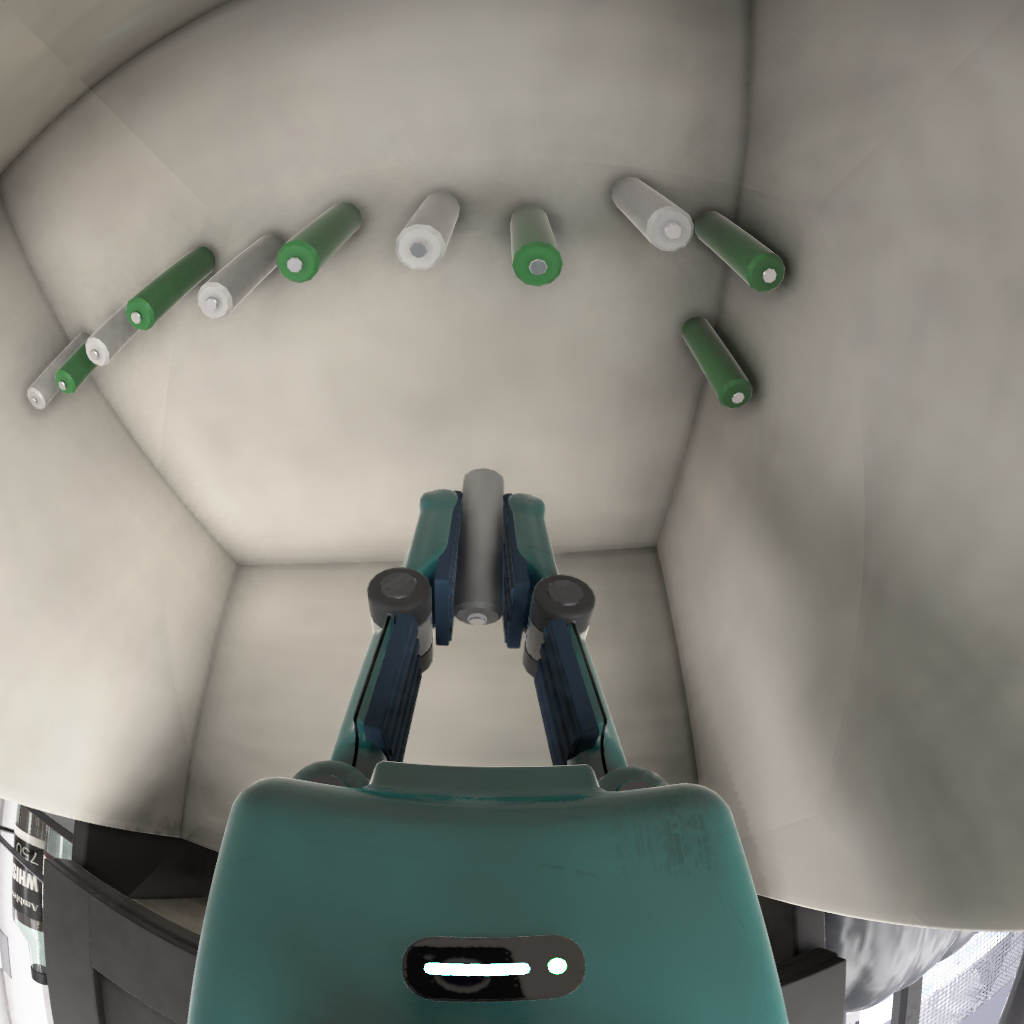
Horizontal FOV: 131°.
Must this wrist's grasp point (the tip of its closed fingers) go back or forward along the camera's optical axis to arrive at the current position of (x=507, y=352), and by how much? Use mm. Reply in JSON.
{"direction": "forward", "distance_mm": 51}

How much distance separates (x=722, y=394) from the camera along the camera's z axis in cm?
14.4

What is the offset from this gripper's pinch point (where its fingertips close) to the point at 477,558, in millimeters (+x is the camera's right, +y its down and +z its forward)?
(0, 1, -14)

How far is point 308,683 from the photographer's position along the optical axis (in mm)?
261

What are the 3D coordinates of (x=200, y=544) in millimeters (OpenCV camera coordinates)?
(-230, 24, 276)

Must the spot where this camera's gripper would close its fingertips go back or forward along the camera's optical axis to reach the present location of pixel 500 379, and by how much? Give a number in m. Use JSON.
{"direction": "forward", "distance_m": 0.062}

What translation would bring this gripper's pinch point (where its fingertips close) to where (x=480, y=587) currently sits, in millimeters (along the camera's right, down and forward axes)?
(1, 8, -20)

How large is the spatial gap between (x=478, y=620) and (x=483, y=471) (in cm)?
4.8

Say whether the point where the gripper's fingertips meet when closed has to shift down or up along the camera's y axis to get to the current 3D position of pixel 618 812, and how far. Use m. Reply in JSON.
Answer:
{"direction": "down", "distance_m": 0.027}

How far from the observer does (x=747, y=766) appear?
0.151 metres

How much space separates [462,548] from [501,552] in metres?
0.011

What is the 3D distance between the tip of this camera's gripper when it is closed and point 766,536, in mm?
104

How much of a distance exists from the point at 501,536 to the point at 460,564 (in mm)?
15

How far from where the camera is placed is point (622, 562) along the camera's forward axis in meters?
0.302

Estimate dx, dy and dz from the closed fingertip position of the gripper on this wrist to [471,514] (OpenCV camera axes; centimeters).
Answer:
(-0.2, -1.1, -0.5)

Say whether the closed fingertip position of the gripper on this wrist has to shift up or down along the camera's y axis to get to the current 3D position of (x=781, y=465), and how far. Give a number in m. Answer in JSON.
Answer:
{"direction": "up", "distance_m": 0.027}

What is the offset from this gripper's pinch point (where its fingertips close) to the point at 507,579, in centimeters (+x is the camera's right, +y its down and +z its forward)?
(0.8, 0.6, -1.7)

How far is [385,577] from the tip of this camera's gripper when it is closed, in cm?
4.1

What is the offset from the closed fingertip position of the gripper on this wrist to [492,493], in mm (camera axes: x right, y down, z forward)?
(4, -17, 1)

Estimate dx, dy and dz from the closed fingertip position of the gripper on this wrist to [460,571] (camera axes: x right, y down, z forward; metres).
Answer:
(-0.004, 0.005, -0.015)
